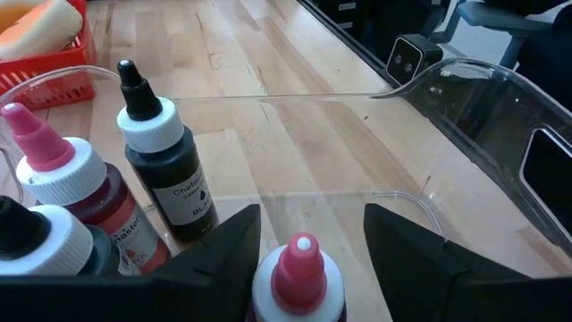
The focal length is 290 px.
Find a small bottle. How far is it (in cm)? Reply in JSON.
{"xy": [298, 281], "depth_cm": 7.2}
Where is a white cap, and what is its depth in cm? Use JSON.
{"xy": [60, 187], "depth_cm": 9.9}
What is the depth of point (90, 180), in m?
0.105
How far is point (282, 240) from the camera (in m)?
0.186
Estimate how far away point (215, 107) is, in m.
0.302
